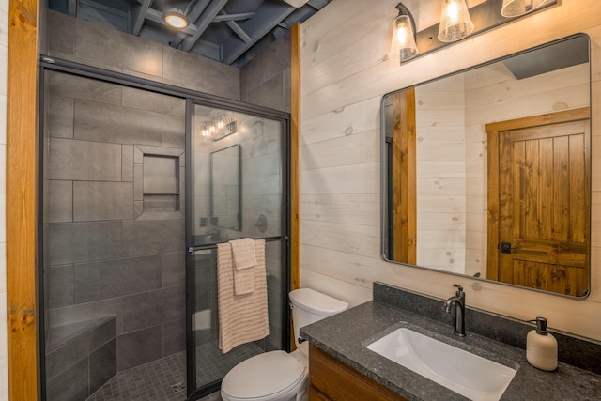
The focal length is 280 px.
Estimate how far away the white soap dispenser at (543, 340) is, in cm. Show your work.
Opposite edges: (541, 317), (541, 370)
Physical span ≈ 16.6 cm
Span in pixels = 370 − 317 = 53 px
Depth = focal length × physical span ÷ span in pixels = 280 × 16.6 ÷ 53 = 87.7 cm
